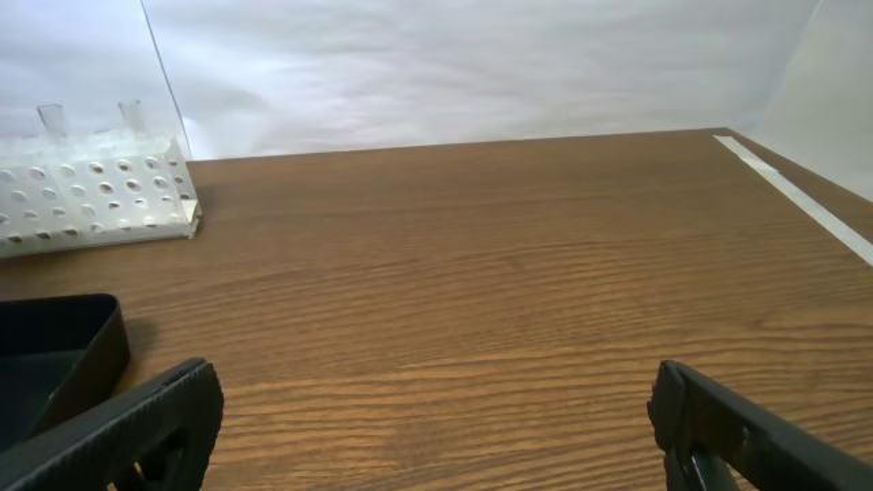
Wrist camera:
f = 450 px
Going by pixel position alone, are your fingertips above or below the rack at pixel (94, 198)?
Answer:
below
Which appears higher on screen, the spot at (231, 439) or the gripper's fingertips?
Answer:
the gripper's fingertips
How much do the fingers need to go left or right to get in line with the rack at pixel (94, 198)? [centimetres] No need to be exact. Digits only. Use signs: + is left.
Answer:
+32
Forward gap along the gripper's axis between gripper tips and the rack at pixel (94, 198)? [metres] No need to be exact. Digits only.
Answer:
0.26
